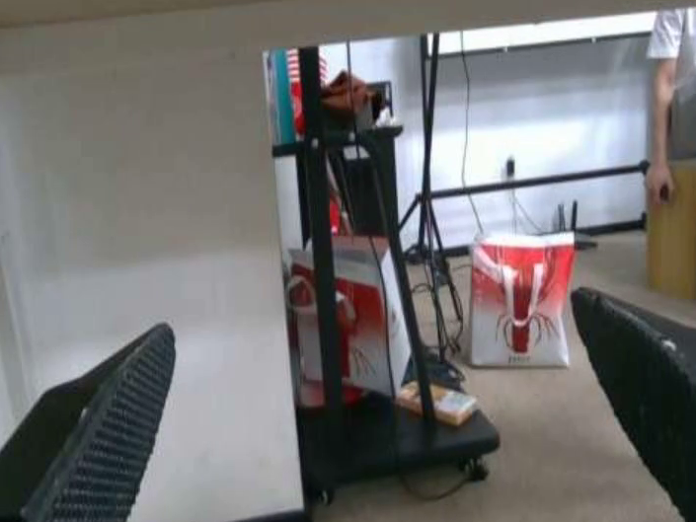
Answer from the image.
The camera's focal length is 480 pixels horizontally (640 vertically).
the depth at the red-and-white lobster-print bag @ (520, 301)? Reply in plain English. 1.43 metres or so.
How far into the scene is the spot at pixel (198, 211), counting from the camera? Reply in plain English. 0.80 metres, roughly.
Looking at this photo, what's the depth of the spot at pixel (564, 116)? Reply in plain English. The spot at pixel (564, 116) sits about 3.12 metres away.
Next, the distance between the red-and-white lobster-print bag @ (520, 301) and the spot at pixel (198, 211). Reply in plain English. Best guess: 1.00 metres.
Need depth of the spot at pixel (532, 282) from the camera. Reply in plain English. The camera is 1.43 metres from the spot at pixel (532, 282).
